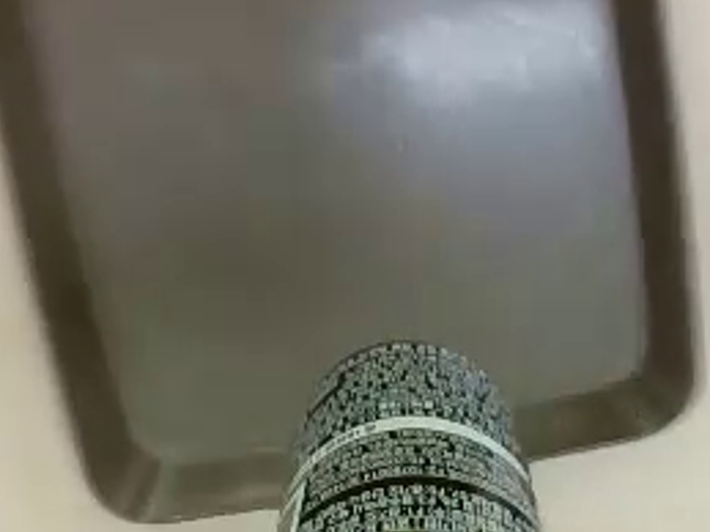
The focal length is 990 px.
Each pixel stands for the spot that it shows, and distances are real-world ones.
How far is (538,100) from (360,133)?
0.260ft

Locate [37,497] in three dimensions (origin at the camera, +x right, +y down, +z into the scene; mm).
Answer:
(-161, 115, 473)

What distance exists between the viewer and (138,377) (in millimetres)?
457

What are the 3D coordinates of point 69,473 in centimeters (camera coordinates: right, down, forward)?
(-14.2, 10.1, 46.9)

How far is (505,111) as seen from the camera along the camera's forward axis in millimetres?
427

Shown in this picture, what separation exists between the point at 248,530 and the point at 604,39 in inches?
11.33

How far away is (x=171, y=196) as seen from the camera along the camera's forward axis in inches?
17.16

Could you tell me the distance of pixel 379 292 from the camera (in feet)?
1.465

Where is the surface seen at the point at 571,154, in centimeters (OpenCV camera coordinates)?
(9.6, -5.0, 43.2)

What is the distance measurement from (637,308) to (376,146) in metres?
0.143

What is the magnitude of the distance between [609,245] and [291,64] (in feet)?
0.537

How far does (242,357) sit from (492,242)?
12.6 centimetres

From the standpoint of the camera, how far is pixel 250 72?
1.387ft

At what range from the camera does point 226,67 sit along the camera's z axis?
422 mm

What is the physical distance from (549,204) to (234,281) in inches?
5.75

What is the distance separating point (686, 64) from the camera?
424mm

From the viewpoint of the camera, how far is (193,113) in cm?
42.7

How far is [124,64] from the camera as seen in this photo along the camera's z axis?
0.421 m
